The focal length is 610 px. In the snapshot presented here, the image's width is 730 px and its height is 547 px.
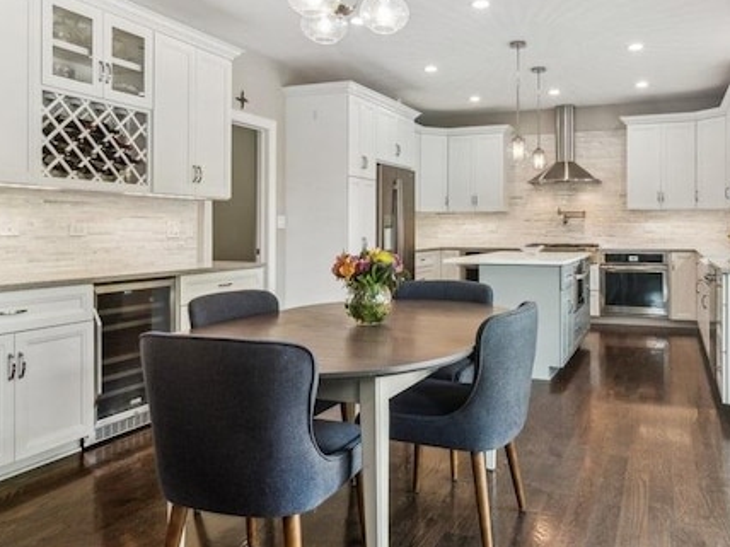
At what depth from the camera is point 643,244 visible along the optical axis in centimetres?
708

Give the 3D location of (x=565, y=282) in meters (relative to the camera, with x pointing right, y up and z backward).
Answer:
(1.60, -0.07, -4.70)

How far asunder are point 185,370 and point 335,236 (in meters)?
3.93

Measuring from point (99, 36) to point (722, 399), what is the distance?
4302 mm

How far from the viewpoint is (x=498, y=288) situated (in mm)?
4750

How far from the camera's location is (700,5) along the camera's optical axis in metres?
3.87

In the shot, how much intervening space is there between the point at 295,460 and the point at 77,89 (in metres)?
2.81

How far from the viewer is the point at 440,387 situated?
2449 mm

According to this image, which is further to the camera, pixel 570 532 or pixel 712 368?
pixel 712 368

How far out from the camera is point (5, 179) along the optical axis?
3213 millimetres

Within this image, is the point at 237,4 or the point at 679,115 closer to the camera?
the point at 237,4

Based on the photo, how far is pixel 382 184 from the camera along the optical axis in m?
6.04

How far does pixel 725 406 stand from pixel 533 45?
3.11 metres

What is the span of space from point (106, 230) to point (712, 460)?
3.81 meters

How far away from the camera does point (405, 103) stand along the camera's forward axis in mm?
7261

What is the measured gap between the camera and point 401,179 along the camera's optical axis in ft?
21.1

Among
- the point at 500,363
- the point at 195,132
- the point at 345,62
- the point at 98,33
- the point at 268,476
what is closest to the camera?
the point at 268,476

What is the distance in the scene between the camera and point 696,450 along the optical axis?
301 centimetres

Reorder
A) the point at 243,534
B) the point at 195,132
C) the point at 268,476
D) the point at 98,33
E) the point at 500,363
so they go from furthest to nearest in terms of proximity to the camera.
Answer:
the point at 195,132, the point at 98,33, the point at 243,534, the point at 500,363, the point at 268,476

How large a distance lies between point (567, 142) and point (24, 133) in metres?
5.90

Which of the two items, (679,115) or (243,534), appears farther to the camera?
(679,115)

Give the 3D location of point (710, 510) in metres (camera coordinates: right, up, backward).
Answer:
(1.39, -0.95, -2.36)

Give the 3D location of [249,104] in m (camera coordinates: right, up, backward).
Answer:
(-0.97, 1.45, -5.25)
